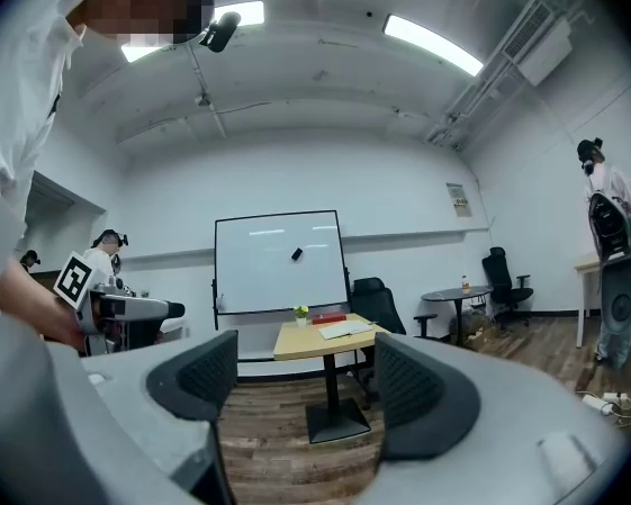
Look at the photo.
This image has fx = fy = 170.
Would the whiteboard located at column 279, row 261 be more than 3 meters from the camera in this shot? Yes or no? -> No.
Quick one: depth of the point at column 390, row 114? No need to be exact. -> 1.9 meters.
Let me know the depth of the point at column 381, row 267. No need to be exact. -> 1.9 meters.
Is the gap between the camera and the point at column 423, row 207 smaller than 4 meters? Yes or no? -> Yes.
